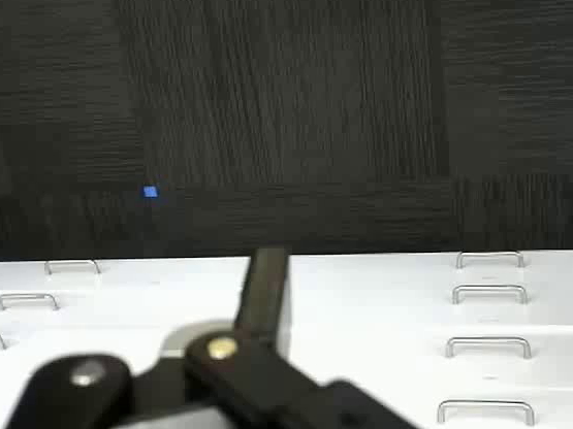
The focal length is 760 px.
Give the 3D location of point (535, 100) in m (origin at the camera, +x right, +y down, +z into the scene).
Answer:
(0.446, -0.205, 1.321)

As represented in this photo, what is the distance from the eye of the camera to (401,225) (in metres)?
1.48

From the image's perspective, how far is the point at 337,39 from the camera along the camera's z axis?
4.516 feet

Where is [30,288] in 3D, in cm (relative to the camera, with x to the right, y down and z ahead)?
(-47.1, 13.6, 145.8)

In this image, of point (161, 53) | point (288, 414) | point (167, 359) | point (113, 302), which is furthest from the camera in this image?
point (161, 53)

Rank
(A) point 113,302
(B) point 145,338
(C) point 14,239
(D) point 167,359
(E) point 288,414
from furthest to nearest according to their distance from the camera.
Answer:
(C) point 14,239 → (A) point 113,302 → (B) point 145,338 → (D) point 167,359 → (E) point 288,414

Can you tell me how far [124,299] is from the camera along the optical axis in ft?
4.42

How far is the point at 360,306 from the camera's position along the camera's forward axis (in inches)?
46.96

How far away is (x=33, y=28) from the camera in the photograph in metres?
1.53

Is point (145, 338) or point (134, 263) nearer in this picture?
point (145, 338)

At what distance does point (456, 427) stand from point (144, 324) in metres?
0.57

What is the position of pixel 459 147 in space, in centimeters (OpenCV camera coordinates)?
(32.5, -12.5, 139.0)

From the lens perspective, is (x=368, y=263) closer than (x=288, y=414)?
No

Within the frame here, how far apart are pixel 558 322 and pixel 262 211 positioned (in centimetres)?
67.4

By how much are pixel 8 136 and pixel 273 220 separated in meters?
0.59

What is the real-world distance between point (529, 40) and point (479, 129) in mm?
181

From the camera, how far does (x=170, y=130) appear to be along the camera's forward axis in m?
1.54

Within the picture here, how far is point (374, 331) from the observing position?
1.11 metres

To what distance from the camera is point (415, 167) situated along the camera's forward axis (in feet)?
4.68

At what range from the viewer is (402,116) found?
4.581 ft

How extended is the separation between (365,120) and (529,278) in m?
0.43

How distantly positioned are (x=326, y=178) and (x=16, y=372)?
654mm

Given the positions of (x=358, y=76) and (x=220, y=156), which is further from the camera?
(x=220, y=156)
